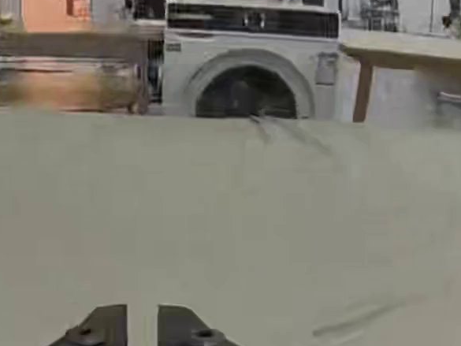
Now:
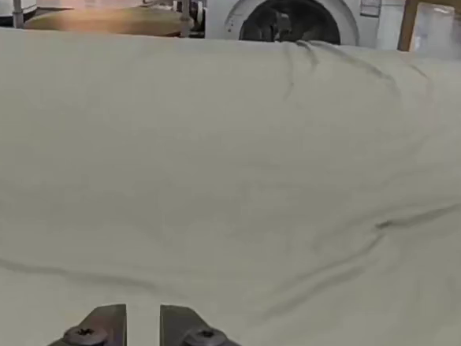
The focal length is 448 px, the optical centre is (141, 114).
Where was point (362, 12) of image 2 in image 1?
[318, 80]
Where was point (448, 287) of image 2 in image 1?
out of view
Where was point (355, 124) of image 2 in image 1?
[305, 211]
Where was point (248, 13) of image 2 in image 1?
[206, 83]
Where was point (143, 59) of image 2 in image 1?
[99, 141]
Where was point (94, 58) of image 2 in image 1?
[50, 141]
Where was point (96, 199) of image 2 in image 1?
[46, 305]
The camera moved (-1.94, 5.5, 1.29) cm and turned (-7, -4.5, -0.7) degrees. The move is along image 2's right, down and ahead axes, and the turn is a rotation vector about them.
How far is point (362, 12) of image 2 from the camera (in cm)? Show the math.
In image 1: (318, 80)
Lens distortion: too large to triangulate
Depth by eye ≈ 132.5 cm
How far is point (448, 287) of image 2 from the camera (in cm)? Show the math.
In image 1: out of view, so can't triangulate
Depth by eye ≈ 29.5 cm
